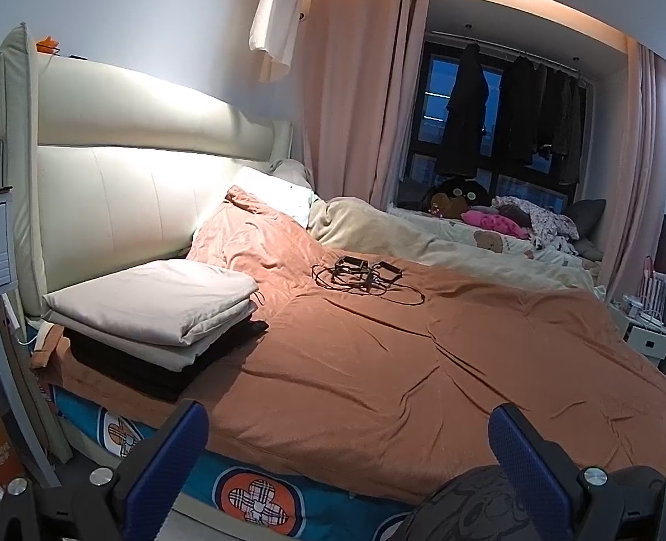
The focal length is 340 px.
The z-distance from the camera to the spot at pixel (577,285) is 129.5 cm.
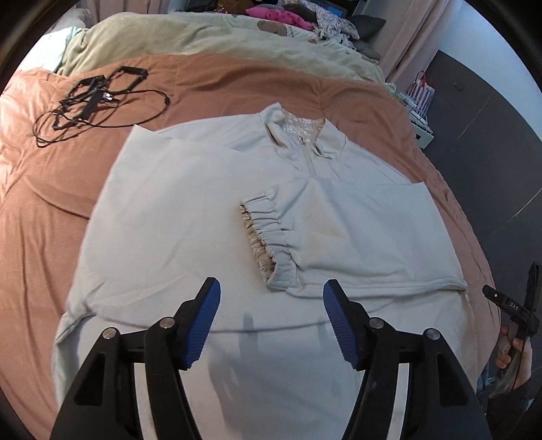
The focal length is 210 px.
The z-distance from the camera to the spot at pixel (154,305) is 15.9 cm.
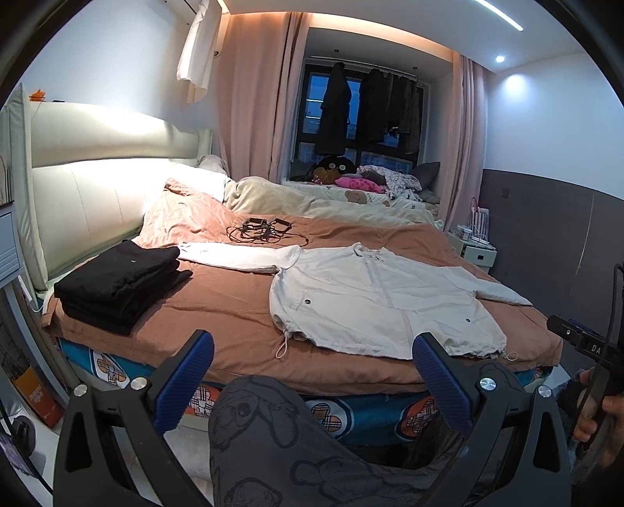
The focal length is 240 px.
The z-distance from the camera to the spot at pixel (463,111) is 156.9 cm.
